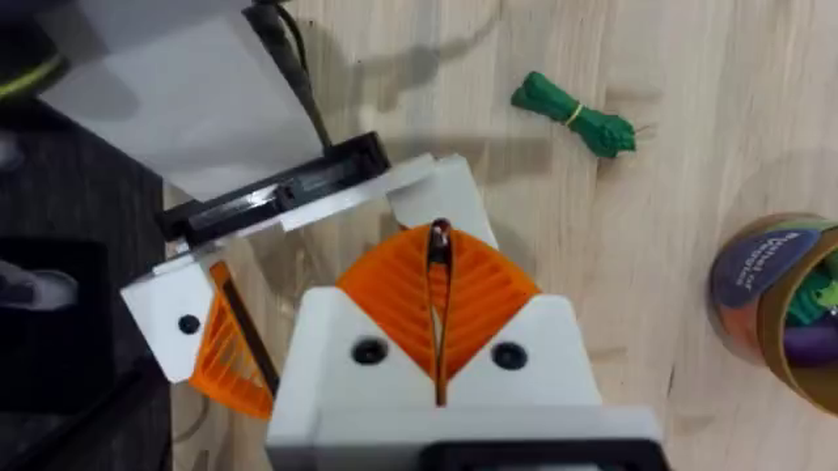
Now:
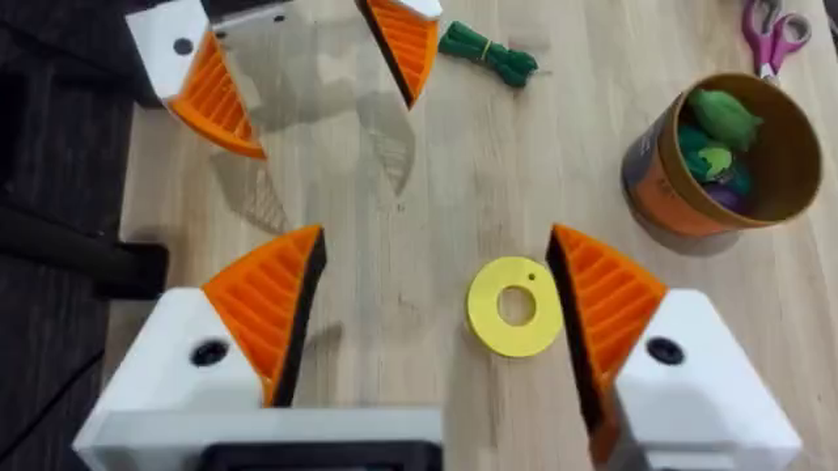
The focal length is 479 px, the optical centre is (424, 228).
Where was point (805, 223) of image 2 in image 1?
out of view
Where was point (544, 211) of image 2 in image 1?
[604, 311]
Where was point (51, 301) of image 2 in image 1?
[130, 177]
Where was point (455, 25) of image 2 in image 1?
[534, 79]
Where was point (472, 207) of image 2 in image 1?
hidden
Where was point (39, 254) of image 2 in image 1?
[85, 454]
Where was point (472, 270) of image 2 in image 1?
hidden
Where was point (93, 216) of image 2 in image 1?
hidden
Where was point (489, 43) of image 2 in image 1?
[578, 110]
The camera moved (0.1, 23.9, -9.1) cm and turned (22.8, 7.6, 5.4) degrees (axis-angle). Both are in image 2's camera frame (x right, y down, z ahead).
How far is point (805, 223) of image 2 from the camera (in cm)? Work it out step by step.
Match in image 1: out of view, so can't triangulate
Depth ~ 51.4 cm
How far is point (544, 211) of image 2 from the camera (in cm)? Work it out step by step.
Match in image 1: (604, 311)
Lens distortion: small
Without the rotation = (604, 311) rotated by (-22.8, -7.6, -5.4) degrees = (573, 507)
Shift in y = 507 - 211 = 296 px
Pixels from centre = 507 - 228 = 279 px
Depth = (focal length * move down - pixels from centre * move ahead) / shift = (479 * 23.9 - 279 * (-9.1)) / 296 = (11448.1 - (-2538.9)) / 296 = 13987 / 296 = 47.3 cm
